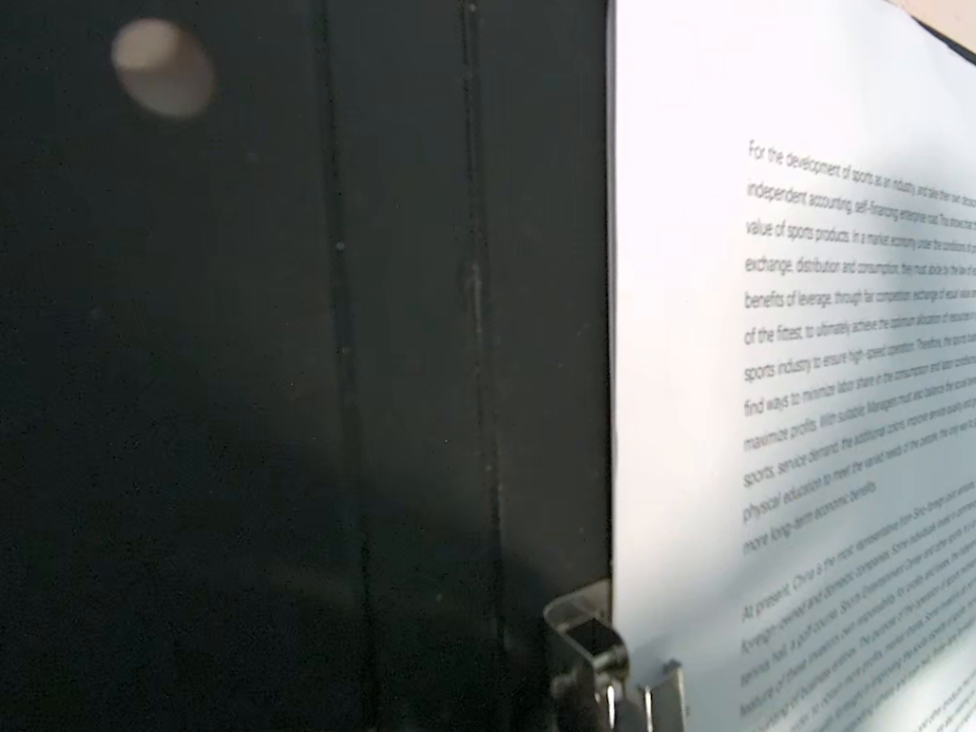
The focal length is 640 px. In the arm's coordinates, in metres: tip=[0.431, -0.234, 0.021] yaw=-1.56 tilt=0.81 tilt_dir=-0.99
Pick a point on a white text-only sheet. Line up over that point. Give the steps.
White text-only sheet: pixel (828, 332)
Where the gripper would land: (554, 713)
Error right in the picture ≈ 0.077 m
Error up in the picture ≈ 0.053 m
Picture right, in the arm's axes = (cos(yaw), sin(yaw)) = (cos(-1.56), sin(-1.56)) = (0.011, -1.000)
Picture up, in the arm's axes = (-sin(yaw), cos(yaw)) = (1.000, 0.011)
Move = error right × picture right + error up × picture up = 0.077 × (0.011, -1.000) + 0.053 × (1.000, 0.011) = (0.054, -0.076) m
Goal = tip + move = (0.431, -0.234) + (0.054, -0.076) = (0.485, -0.310) m
Distance to move = √(0.054² + (-0.076)²) = 0.093 m
Already lined up (within 0.02 m)? 0.093 ≥ 0.02, so no
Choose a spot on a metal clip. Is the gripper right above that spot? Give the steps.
Metal clip: pixel (604, 653)
Where the gripper would land: (554, 713)
Error right in the picture ≈ -0.003 m
Error up in the picture ≈ 0.015 m
Picture right, in the arm's axes = (cos(yaw), sin(yaw)) = (cos(-1.56), sin(-1.56)) = (0.011, -1.000)
Picture up, in the arm's axes = (-sin(yaw), cos(yaw)) = (1.000, 0.011)
Move = error right × picture right + error up × picture up = -0.003 × (0.011, -1.000) + 0.015 × (1.000, 0.011) = (0.015, 0.003) m
Goal = tip + move = (0.431, -0.234) + (0.015, 0.003) = (0.446, -0.231) m
Distance to move = √(0.015² + 0.003²) = 0.015 m
Lined up (within 0.02 m)? 0.015 < 0.02, so yes
